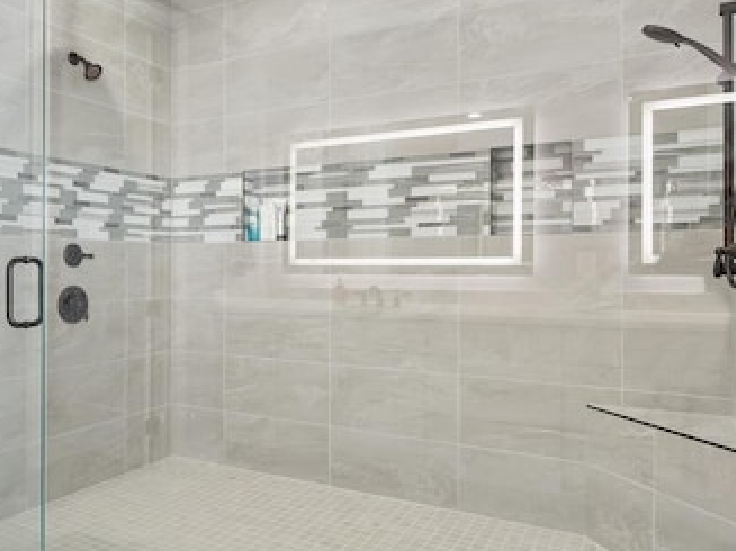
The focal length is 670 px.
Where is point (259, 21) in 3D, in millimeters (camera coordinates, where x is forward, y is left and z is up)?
(2183, 367, 851)

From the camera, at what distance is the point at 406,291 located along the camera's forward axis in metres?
2.05

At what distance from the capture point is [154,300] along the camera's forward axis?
2230 mm

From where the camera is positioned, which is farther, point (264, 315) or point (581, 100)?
point (264, 315)

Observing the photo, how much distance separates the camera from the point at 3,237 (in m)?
2.08

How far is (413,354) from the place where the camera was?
210cm

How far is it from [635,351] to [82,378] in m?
1.63

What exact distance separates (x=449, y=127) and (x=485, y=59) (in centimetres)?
20

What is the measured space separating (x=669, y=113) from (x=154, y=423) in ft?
5.78

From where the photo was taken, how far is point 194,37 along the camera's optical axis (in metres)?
2.20

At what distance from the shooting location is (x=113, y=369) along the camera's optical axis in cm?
218

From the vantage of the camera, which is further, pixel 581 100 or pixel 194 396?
pixel 194 396

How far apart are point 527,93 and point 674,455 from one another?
3.21ft

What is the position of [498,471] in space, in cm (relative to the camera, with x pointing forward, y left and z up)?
(197, -34, -54)

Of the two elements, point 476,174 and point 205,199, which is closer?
point 476,174

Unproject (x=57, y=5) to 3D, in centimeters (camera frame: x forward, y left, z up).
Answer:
(207, 104, 90)

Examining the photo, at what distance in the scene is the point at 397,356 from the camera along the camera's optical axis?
2.13 meters

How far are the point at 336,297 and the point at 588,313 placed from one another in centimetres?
73

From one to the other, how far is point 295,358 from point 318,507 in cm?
47

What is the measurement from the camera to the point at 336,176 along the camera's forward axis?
2.08 m

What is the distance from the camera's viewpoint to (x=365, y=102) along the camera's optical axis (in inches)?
81.1
